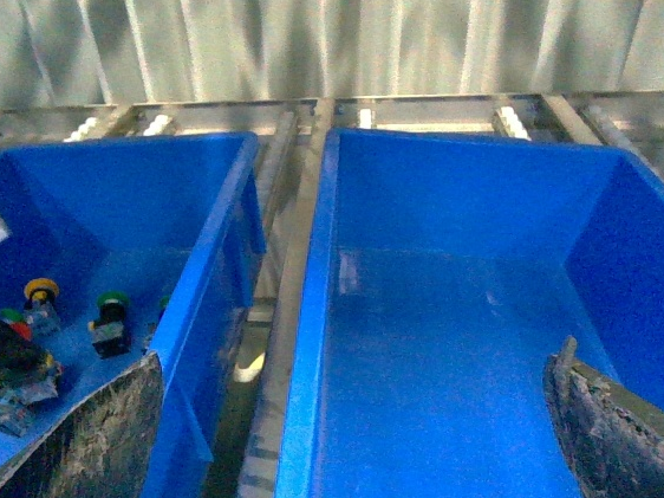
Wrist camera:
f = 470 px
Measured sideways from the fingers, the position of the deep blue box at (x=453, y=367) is 15 centimetres to the right.
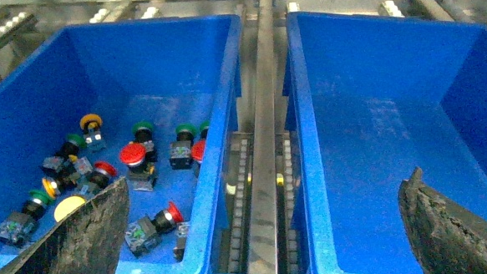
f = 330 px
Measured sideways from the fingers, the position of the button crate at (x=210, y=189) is 3 centimetres to the left.
